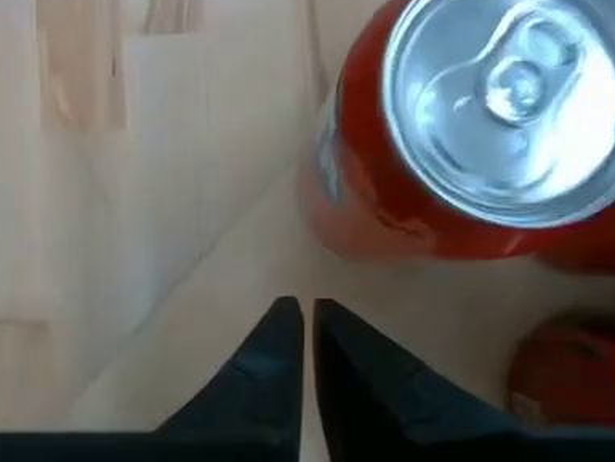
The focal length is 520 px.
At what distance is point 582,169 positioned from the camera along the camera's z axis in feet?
0.338

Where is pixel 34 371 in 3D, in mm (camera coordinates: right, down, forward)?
(-134, 69, 244)

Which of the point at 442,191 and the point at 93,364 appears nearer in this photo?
the point at 442,191

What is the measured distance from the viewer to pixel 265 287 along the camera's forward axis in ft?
0.710

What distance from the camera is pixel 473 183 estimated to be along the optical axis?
100 millimetres

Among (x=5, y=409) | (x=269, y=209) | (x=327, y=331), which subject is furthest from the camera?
(x=5, y=409)

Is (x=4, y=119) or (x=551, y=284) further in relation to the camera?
(x=4, y=119)

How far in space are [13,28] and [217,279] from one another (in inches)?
6.80

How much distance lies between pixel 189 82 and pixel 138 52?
0.031 metres

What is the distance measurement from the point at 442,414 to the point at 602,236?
0.147m

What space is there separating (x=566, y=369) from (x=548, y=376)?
10mm

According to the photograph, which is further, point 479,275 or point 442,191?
point 479,275

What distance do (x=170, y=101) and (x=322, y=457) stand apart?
183mm

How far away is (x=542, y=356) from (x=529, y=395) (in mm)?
16

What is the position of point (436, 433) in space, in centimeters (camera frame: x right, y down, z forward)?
(1.4, 2.2, 5.7)

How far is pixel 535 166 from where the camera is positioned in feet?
0.335

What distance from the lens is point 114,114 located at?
258 mm

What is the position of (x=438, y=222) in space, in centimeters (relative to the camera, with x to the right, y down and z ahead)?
(2.6, -0.2, 10.6)

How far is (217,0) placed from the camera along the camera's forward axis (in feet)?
0.879

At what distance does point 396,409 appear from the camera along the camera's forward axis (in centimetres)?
6.3

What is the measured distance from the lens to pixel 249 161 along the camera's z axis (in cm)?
26.3

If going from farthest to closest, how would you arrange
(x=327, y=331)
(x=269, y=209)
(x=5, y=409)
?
1. (x=5, y=409)
2. (x=269, y=209)
3. (x=327, y=331)

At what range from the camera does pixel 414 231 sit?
11.2 centimetres
